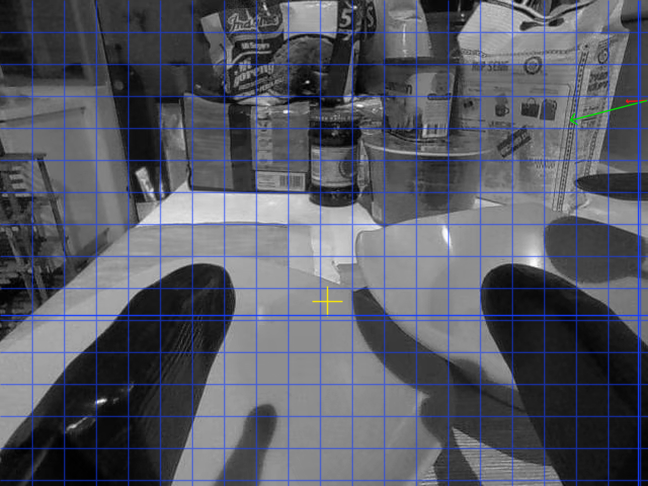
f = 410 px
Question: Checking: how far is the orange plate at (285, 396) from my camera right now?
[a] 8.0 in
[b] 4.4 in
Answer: a

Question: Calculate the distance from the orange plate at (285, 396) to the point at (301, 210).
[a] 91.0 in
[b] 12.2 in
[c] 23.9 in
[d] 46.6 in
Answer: b

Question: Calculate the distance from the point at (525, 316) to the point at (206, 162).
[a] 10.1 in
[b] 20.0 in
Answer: b

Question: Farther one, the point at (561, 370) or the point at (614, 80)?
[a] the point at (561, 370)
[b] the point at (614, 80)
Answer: b

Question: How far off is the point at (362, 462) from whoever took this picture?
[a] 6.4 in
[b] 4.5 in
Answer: a

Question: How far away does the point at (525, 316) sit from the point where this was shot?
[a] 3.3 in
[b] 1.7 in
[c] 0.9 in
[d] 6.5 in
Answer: a

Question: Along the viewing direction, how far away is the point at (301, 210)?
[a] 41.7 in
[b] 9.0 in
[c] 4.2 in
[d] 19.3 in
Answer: d

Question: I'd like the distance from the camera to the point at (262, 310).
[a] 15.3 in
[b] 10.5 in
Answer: b

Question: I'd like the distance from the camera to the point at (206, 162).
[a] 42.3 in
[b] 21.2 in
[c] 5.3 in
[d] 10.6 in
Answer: b

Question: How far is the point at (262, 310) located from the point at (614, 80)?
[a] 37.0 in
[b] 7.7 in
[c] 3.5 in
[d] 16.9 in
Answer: d

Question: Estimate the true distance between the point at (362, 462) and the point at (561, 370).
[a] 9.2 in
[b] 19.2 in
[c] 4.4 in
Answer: c

